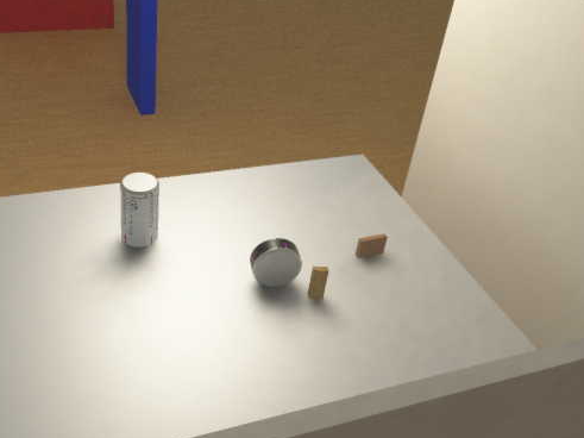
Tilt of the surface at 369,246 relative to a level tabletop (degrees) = 89 degrees
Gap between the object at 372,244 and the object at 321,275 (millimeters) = 126 millimetres
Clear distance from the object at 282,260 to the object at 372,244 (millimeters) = 132 millimetres
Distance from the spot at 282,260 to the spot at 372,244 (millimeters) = 206 millimetres
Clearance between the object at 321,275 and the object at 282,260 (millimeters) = 23 millimetres
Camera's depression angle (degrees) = 36 degrees
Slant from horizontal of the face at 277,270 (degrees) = 90 degrees
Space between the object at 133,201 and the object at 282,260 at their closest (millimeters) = 182 millimetres
